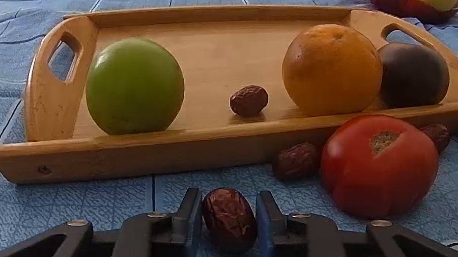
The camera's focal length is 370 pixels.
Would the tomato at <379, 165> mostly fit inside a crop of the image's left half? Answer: no
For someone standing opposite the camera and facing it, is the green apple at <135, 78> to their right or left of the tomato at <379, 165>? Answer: right
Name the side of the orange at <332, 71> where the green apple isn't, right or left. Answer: right
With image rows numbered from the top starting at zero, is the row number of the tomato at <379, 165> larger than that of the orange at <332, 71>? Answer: yes
